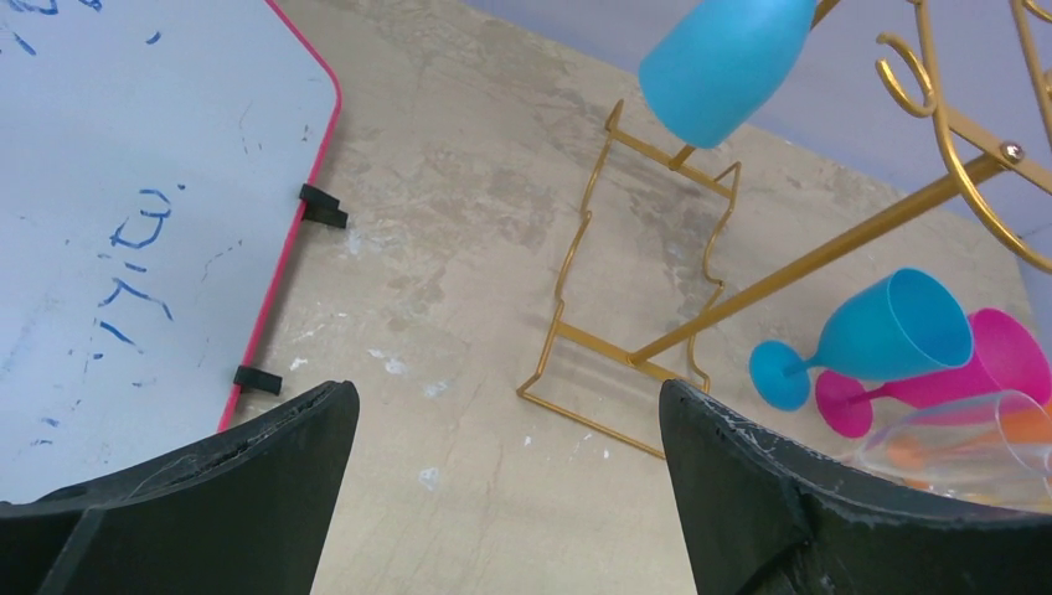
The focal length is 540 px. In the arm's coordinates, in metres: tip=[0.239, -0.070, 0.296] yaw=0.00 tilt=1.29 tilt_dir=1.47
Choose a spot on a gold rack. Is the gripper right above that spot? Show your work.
Gold rack: pixel (1002, 158)
Going straight down, the gripper lands at: (401, 495)
Gap right in the picture ~ 0.184 m
Gap up in the picture ~ 0.097 m
Picture right, in the arm's axes = (cos(yaw), sin(yaw)) = (cos(0.00), sin(0.00)) = (1.000, 0.000)
Picture up, in the arm's axes = (-sin(yaw), cos(yaw)) = (0.000, 1.000)
Move = gap right * picture right + gap up * picture up = 0.184 * (1.000, 0.000) + 0.097 * (0.000, 1.000) = (0.184, 0.097) m
Target = tip + move = (0.239, -0.070) + (0.184, 0.097) = (0.423, 0.027) m
Distance to move = sqrt(0.184**2 + 0.097**2) = 0.208 m
Lined up (within 0.02 m)? 0.208 >= 0.02, so no
